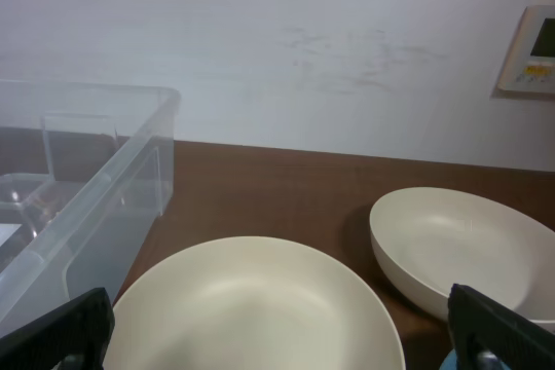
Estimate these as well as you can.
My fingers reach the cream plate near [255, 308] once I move 0.02 m to the left, 0.16 m down and 0.16 m forward.
